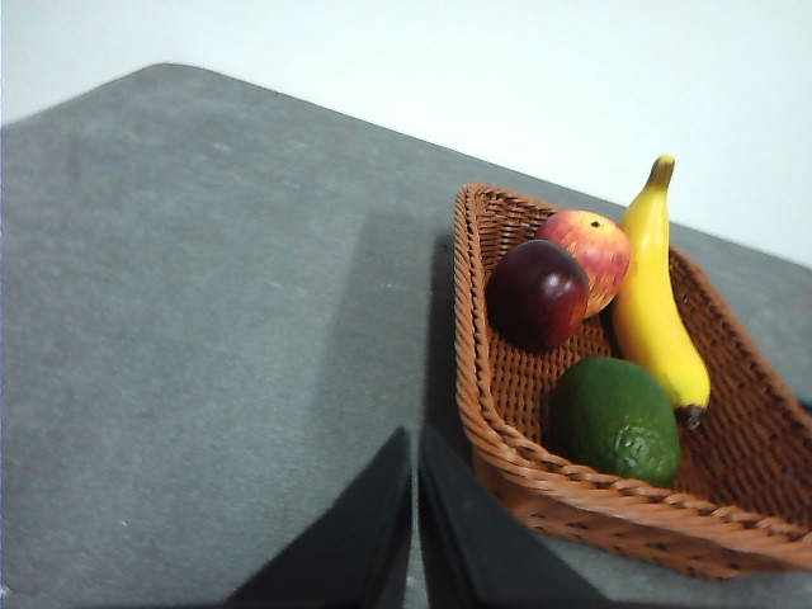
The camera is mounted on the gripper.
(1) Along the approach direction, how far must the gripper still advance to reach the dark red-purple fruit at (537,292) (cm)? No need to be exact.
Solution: 22
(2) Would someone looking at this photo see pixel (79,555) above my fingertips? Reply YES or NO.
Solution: NO
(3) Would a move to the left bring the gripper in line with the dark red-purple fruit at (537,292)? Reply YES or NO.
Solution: NO
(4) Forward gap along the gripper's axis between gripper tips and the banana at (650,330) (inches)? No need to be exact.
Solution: 9
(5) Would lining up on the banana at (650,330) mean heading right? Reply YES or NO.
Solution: YES
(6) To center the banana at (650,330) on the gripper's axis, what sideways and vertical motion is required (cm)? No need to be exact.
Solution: right: 15, then down: 7
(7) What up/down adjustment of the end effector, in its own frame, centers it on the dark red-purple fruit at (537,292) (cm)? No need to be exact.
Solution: down: 4
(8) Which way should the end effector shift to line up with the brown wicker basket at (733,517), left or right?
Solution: right
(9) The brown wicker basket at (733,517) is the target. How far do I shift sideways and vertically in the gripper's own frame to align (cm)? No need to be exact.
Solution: right: 12, then down: 8
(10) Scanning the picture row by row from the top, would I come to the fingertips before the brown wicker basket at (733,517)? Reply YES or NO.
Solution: YES
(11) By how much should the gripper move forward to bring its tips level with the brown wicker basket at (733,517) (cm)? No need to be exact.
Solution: 8
